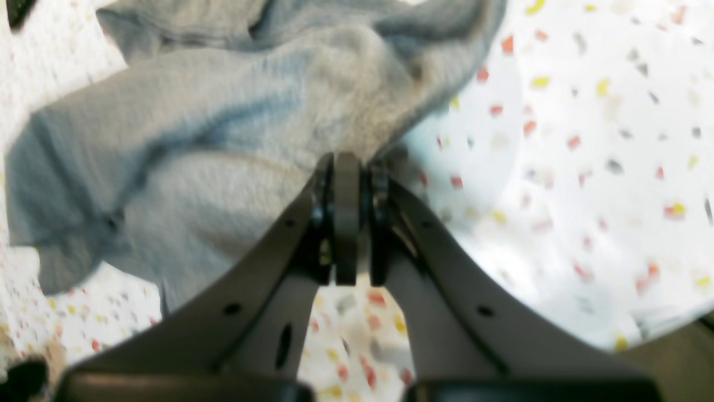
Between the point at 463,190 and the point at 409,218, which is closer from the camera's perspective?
the point at 409,218

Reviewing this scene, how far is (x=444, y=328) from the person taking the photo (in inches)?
2.48

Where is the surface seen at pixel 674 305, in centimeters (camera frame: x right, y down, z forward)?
(17.9, 5.9, 17.0)

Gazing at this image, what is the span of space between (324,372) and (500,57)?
0.257 m

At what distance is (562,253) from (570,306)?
33mm

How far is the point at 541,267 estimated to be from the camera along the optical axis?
0.627ft

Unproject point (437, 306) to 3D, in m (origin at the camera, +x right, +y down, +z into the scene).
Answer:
(0.017, 0.022, 0.065)

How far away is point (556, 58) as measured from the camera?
0.188 metres

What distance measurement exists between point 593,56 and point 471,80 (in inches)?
2.74

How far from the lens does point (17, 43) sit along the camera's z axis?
390mm

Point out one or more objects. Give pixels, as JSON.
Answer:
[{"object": "grey fabric", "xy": [195, 134]}]

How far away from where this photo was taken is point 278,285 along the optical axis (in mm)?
65

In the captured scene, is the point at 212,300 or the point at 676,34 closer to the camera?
the point at 212,300

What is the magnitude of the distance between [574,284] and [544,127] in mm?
98

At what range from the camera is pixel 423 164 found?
214 mm

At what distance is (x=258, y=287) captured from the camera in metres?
0.064

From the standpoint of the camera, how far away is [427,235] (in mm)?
79
